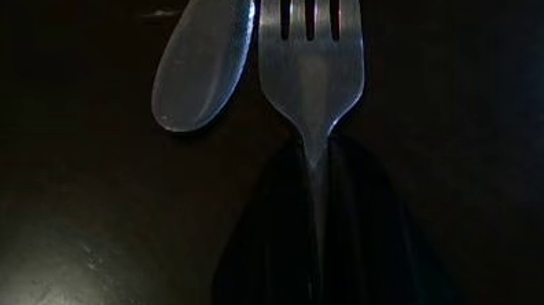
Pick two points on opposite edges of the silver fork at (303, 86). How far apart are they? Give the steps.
Real size ≈ 2.1 cm
Edge pixels: (262, 88), (362, 84)
Size in pixels = √((362 − 262)² + (88 − 84)²) = 100 px
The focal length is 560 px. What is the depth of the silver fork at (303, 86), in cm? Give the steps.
Depth = focal length × real size / size in pixels = 560 × 2.1 / 100 = 11.8 cm
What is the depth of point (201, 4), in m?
0.122
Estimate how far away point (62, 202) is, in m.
0.116
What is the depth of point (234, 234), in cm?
8.6
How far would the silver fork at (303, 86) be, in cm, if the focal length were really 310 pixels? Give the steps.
Depth = focal length × real size / size in pixels = 310 × 2.1 / 100 = 6.5 cm
